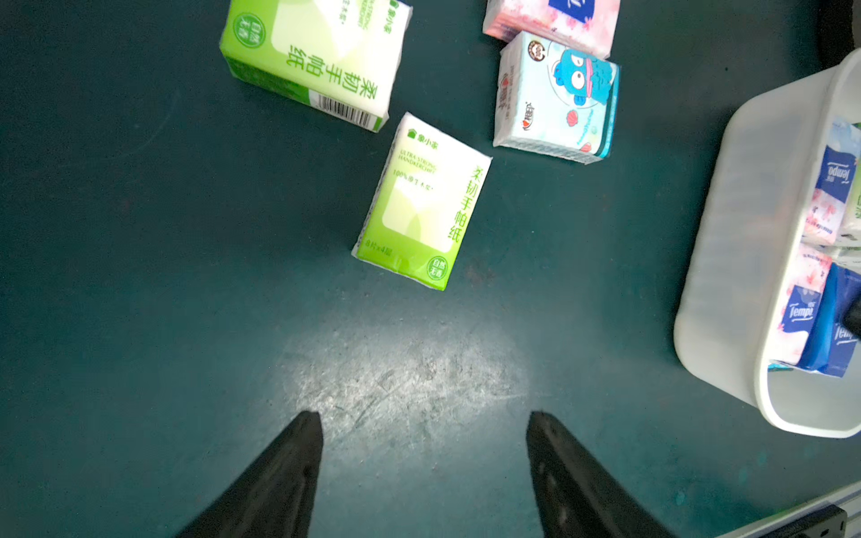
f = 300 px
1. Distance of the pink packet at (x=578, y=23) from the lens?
About 16.6 centimeters
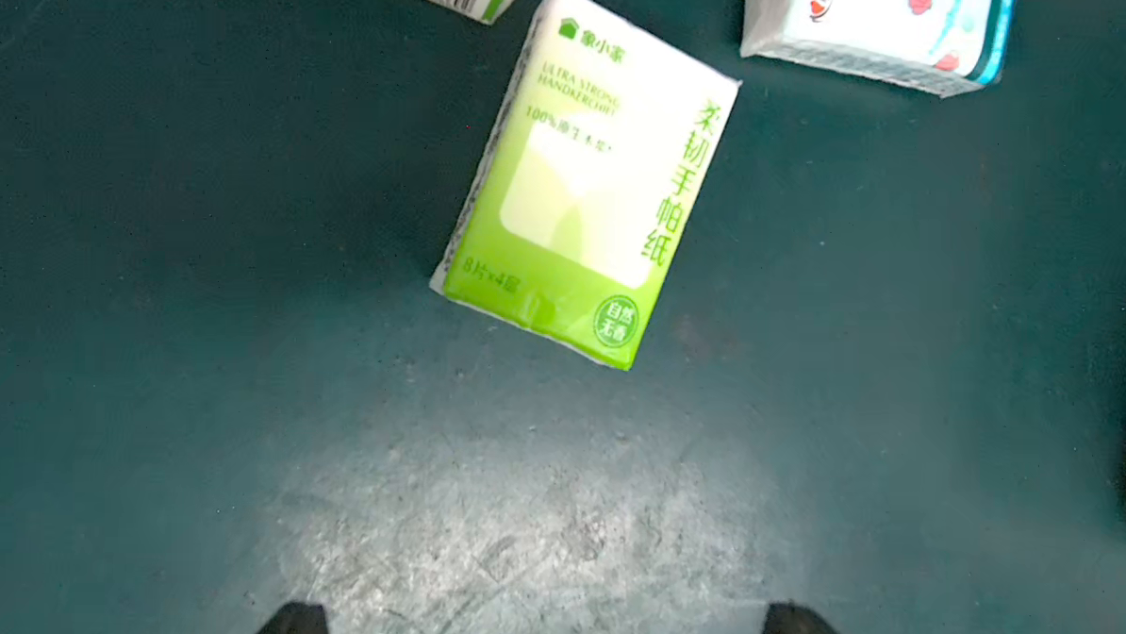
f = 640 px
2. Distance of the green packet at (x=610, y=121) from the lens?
About 14.7 centimeters
